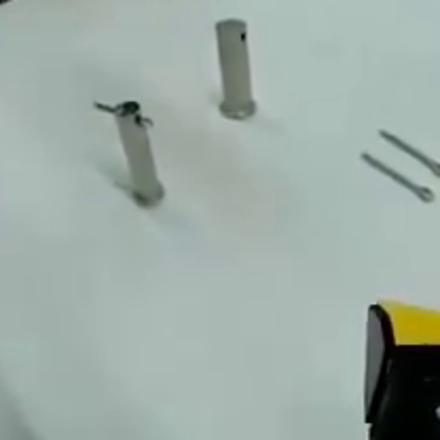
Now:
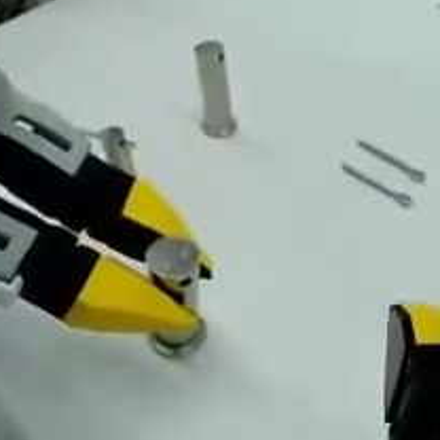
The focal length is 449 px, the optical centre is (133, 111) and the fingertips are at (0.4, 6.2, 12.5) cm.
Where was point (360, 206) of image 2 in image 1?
[380, 198]
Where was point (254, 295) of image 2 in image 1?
[266, 282]
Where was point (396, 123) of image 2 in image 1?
[418, 115]
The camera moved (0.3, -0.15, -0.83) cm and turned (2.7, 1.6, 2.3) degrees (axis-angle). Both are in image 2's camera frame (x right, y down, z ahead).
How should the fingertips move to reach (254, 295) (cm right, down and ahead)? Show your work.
Match in image 1: (266, 282)
Lens distortion: too large to triangulate
Estimated depth ≈ 20.1 cm
Right of the camera ≈ 5.9 cm
Down from the camera ≈ 9.0 cm
Offset = (right, down, depth) - fingertips = (5.9, 9.0, 20.1) - (0.4, 6.2, 12.5) = (5.5, 2.8, 7.6) cm
Would the fingertips close on that exact spot? no
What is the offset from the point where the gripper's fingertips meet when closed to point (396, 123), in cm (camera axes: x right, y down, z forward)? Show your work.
Match in image 1: (418, 115)
Lens distortion: too large to triangulate
Estimated depth ≈ 27.7 cm
Right of the camera ≈ 18.5 cm
Down from the camera ≈ 0.9 cm
Offset = (right, down, depth) - fingertips = (18.5, 0.9, 27.7) - (0.4, 6.2, 12.5) = (18.1, -5.3, 15.2) cm
Would the fingertips close on that exact spot? no
